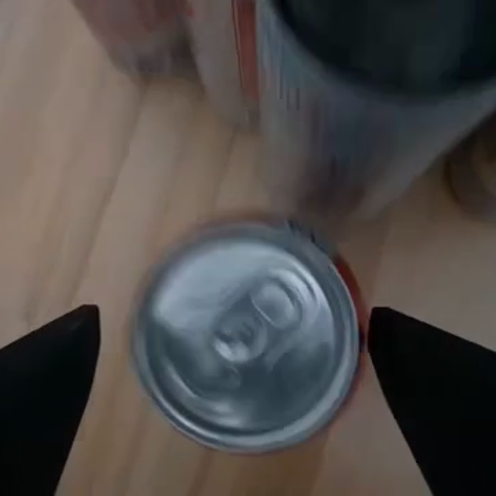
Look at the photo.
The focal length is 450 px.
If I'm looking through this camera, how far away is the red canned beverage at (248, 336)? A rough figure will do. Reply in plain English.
The red canned beverage at (248, 336) sits 105 millimeters from the camera.
